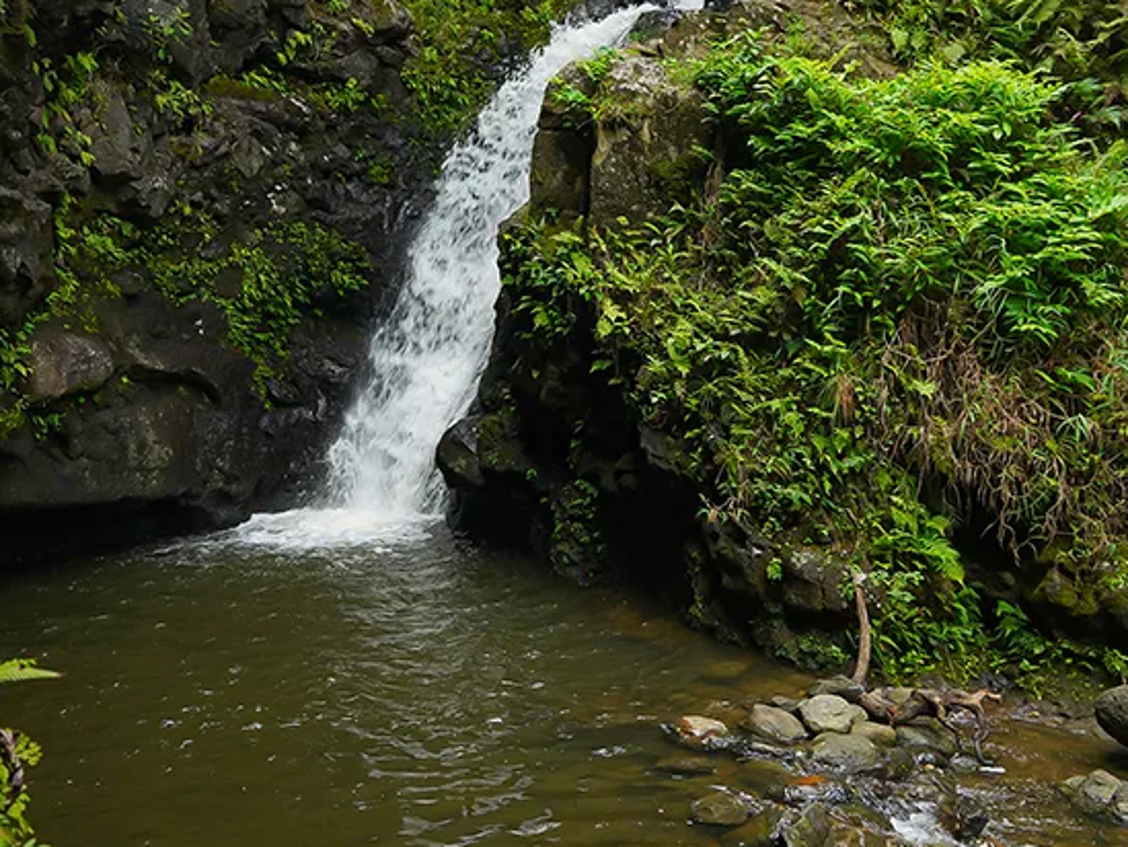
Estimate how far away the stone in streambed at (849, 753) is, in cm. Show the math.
Endpoints: (810, 750), (880, 753)
True size: about 36.1 cm
Apparent size = sqrt((880 - 810)^2 + (753 - 750)^2) = 70 px
Focal length: about 980 px
Distance from the camera = focal length * true size / apparent size = 980 * 36.1 / 70 = 505.4 cm
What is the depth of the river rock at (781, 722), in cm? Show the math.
Endpoints: (748, 718), (808, 733)
True size: about 34.0 cm
Apparent size = sqrt((808 - 748)^2 + (733 - 718)^2) = 62 px
Distance from the camera = focal length * true size / apparent size = 980 * 34.0 / 62 = 537.4 cm
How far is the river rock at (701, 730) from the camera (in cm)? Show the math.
Endpoints: (666, 726), (733, 742)
True size: about 38.0 cm
Apparent size = sqrt((733 - 666)^2 + (742 - 726)^2) = 69 px
Distance from the camera = focal length * true size / apparent size = 980 * 38.0 / 69 = 539.7 cm
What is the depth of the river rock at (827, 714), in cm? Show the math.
Endpoints: (799, 716), (865, 712)
True size: about 36.7 cm
Apparent size = sqrt((865 - 799)^2 + (716 - 712)^2) = 66 px
Distance from the camera = focal length * true size / apparent size = 980 * 36.7 / 66 = 544.9 cm
